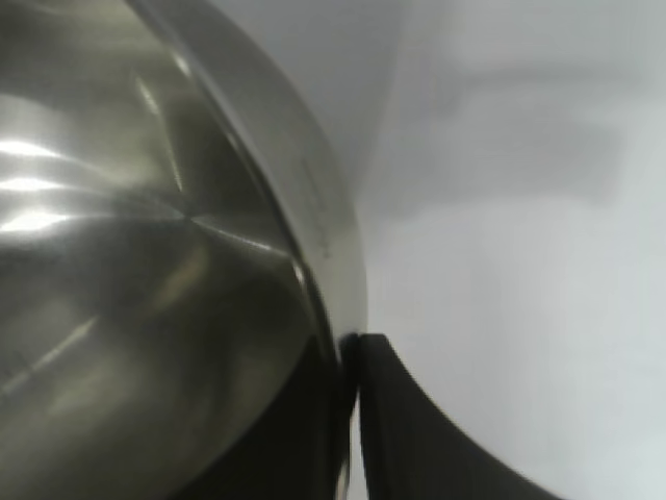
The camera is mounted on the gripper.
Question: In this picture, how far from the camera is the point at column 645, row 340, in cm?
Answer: Somewhere near 18.0 centimeters.

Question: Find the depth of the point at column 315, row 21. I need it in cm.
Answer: 20.2 centimeters from the camera.

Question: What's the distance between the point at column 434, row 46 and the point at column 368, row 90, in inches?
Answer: 1.1 inches or so.

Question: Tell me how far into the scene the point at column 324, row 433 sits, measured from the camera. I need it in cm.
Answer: Approximately 8.0 centimeters.

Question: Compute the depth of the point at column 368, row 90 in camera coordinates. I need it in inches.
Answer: 7.9 inches or so.

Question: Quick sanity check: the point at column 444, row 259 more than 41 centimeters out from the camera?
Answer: No

